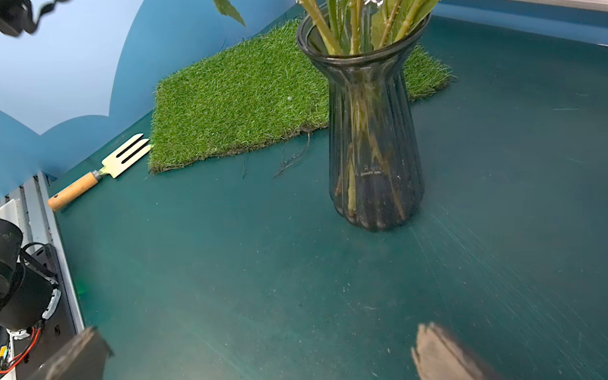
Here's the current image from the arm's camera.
> Find a garden fork and give the pixel.
<100, 172>
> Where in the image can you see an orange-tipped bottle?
I can't find the orange-tipped bottle in this picture.
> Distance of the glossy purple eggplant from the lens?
There isn't a glossy purple eggplant in this view.
> the depth at the spot at pixel <341, 371>?
318 millimeters
